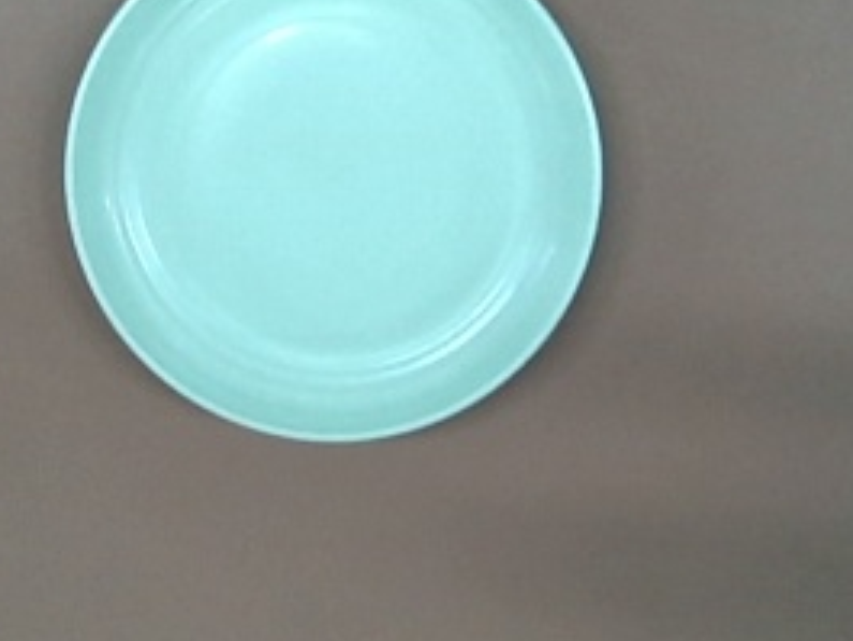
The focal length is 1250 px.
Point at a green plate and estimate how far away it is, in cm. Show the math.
Location: (333, 169)
Opposite edges: (65, 175), (603, 175)
Size in pixels = 603 - 65 = 538 px
Real size ≈ 19.9 cm
Distance = focal length * real size / size in pixels = 1250 * 19.9 / 538 = 46.2 cm
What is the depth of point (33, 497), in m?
0.523
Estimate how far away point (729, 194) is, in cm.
47.6
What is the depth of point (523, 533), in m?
0.509
